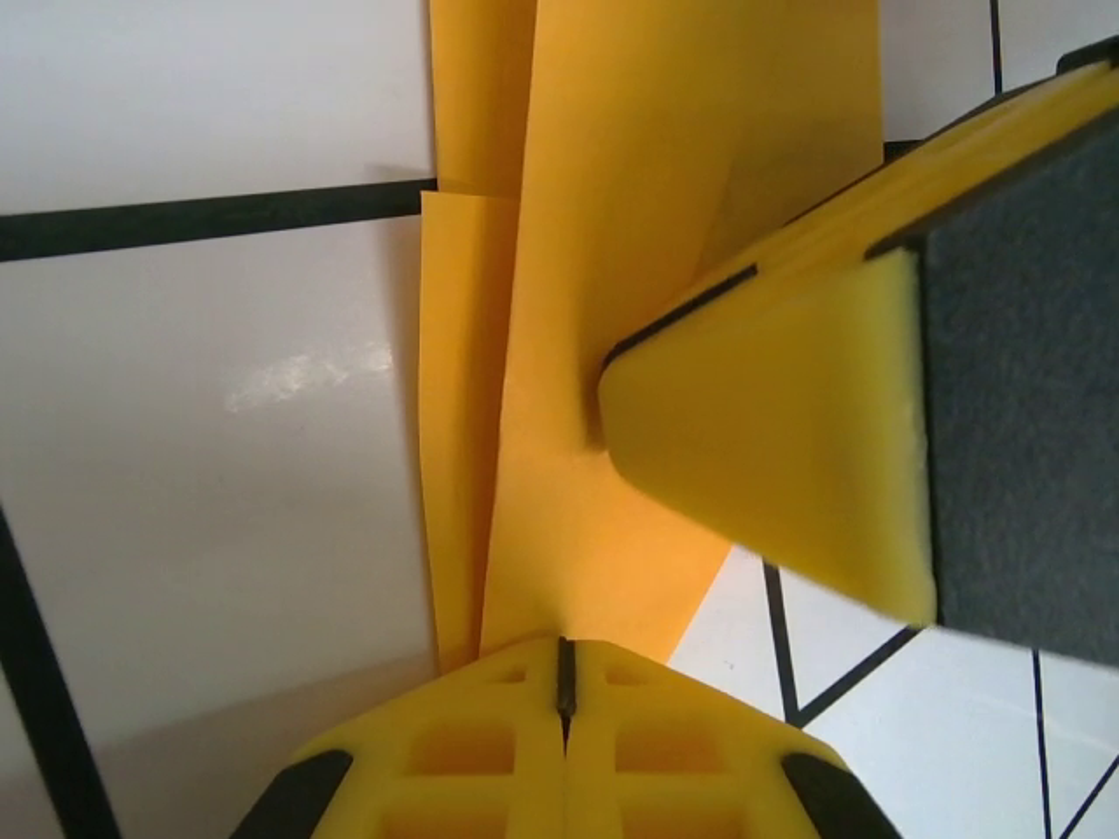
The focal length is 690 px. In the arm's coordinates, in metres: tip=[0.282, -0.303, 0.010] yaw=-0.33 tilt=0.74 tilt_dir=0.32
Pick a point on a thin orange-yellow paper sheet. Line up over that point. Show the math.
Thin orange-yellow paper sheet: at (651, 88)
Spot straight below the gripper: (554, 668)
Gap right in the picture: about 0.010 m
Gap up in the picture: about 0.079 m
Picture right, in the arm's axes = (cos(yaw), sin(yaw)) = (cos(-0.33), sin(-0.33)) = (0.946, -0.324)
Picture up, in the arm's axes = (-sin(yaw), cos(yaw)) = (0.324, 0.946)
Move = gap right * picture right + gap up * picture up = 0.010 * (0.946, -0.324) + 0.079 * (0.324, 0.946) = (0.035, 0.071) m
Target = tip + move = (0.282, -0.303) + (0.035, 0.071) = (0.317, -0.232) m
Length of the move = sqrt(0.035^2 + 0.071^2) = 0.079 m
Already lined up (within 0.02 m)? 0.079 >= 0.02, so no
